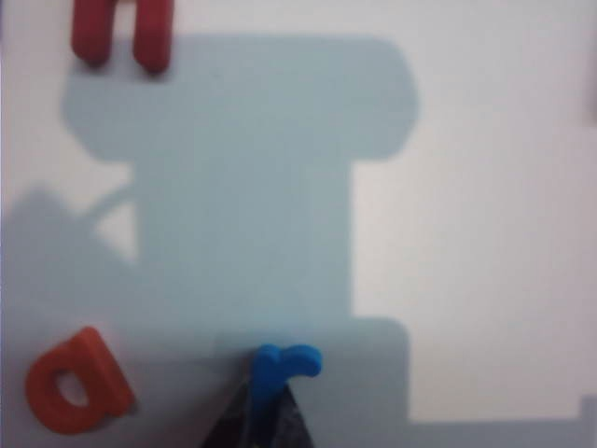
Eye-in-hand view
Please report the distance between the lens and the spot at (338,343). Answer in meters. Number only.
=> 0.109
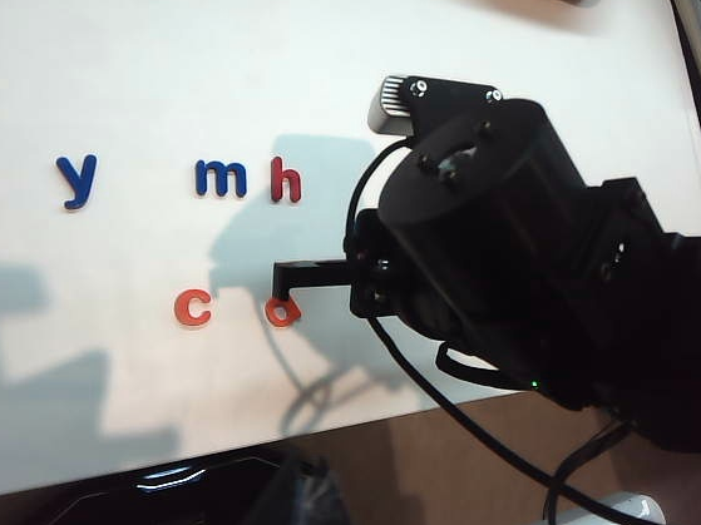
Please report the distance between the lens and the spot at (59,457). Answer in meters. Number only.
=> 0.330
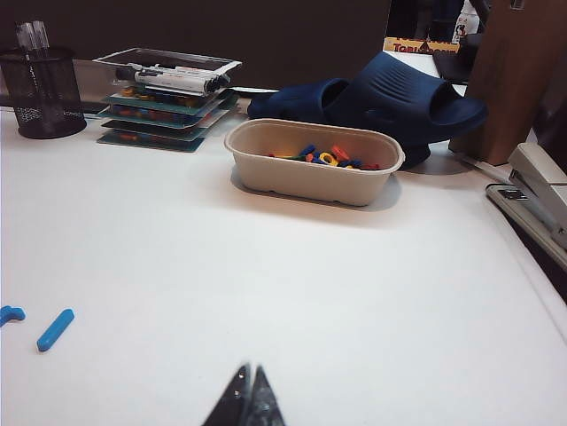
Please report the distance between the lens and the spot at (197,201). Answer in meters. Number only.
=> 0.417
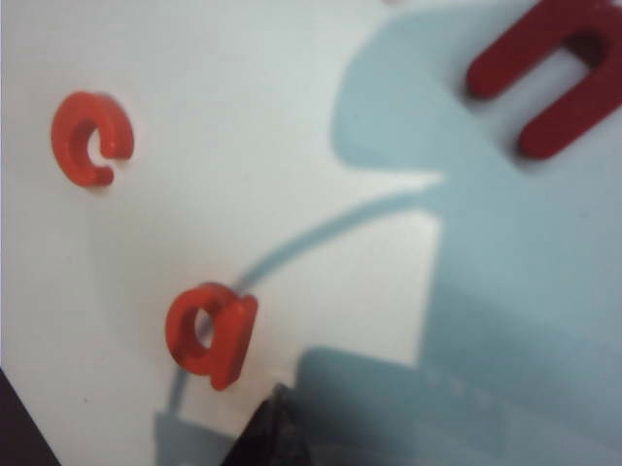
Please report the distance between the lens and the spot at (159,95). Answer in meters. Number only.
=> 0.108
